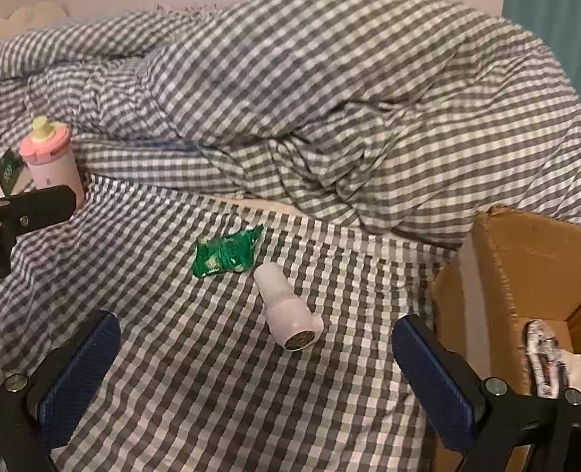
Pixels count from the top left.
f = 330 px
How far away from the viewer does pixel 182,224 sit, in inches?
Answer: about 16.9 inches
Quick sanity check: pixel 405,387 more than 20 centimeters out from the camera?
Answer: yes
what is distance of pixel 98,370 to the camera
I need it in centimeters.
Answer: about 8.5 centimeters
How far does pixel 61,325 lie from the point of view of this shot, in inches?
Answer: about 11.3 inches
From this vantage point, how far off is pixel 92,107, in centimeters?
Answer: about 42.6 centimeters
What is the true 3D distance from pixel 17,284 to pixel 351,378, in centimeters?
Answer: about 41.8 centimeters
